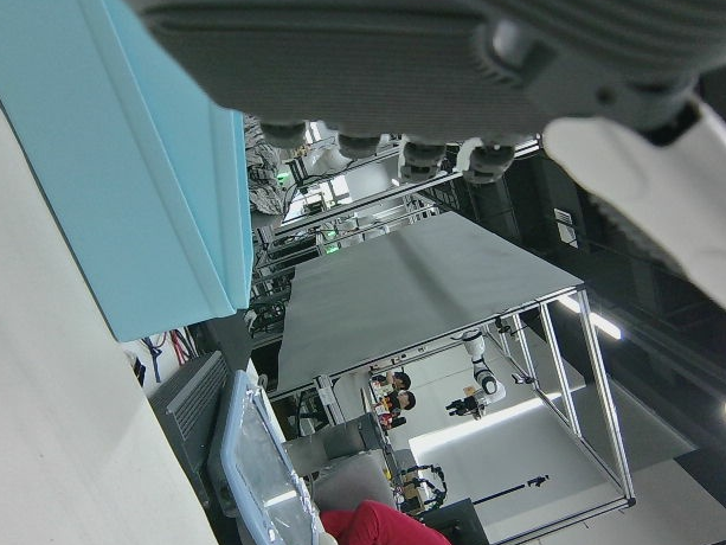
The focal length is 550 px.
**At what distance from the camera does the spot at 55,206 appear?**
44.6cm

**The spot at 676,129 further away than the spot at 526,283? Reply YES or NO.**
NO

**Straight-line distance, the spot at 348,429 to the spot at 529,53?**
107.6cm

**Is the spot at 348,429 less than 200cm away from where the picture was taken? Reply YES or NO.**
YES

**Please give distance of the spot at 676,129 from the spot at 464,17.**
3.9cm

**Not the pixel distance, the real one: how far is the spot at 683,250 from the spot at 55,206?**
46.9cm

**camera to the spot at 464,17 distance pls**
6.7cm

**depth from camera for the spot at 683,250**
9.3cm

